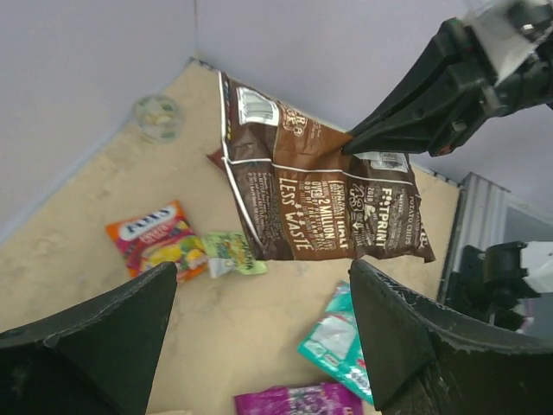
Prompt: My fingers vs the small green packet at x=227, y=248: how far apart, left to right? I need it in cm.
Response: Left: 8.0 cm.

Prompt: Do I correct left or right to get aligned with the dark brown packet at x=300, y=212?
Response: Right.

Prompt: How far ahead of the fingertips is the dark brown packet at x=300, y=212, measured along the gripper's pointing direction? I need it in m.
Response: 0.110 m.

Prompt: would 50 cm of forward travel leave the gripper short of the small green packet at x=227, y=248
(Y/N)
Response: N.

